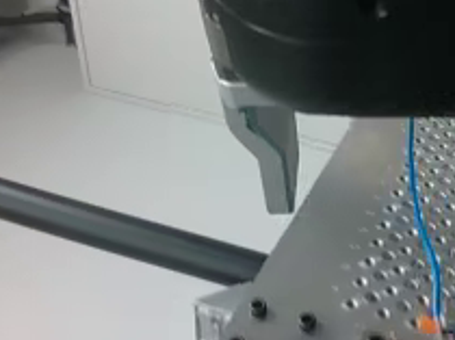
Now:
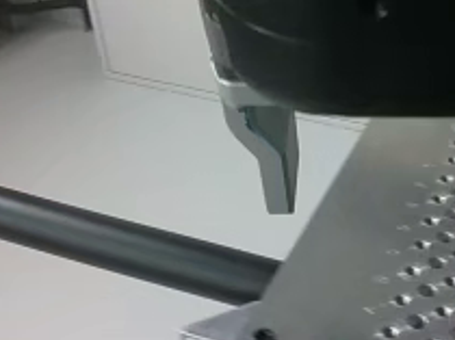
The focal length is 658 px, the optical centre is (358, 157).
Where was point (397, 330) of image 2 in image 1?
[357, 302]
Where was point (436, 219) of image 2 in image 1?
[389, 224]
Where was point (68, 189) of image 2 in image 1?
hidden
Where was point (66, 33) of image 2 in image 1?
[47, 46]
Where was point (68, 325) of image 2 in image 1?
[46, 325]
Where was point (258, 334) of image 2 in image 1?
[255, 302]
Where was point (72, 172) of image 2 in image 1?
[52, 180]
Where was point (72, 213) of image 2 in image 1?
[98, 211]
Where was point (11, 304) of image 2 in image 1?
out of view
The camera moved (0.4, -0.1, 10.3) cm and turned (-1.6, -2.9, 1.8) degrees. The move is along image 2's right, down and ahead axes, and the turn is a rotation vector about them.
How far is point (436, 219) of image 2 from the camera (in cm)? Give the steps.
Match in image 1: (389, 224)
Lens distortion: small
With the camera's turn undone = (389, 224) rotated by (1.6, 2.9, -1.8) degrees = (424, 204)
Disparity in y = 204 - 219 = -15 px
Pixels from centre = 204 - 157 = 47 px
Depth = (focal length * move down - pixels from centre * move ahead) / disparity = (658 * (-0.1) - 47 * 10.3) / (-15) = (-65.8 - 484.1) / (-15) = -549.9 / (-15) = 36.7 cm
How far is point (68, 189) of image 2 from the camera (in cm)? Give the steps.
Match in image 1: hidden, so can't triangulate
Depth by eye: about 144.2 cm
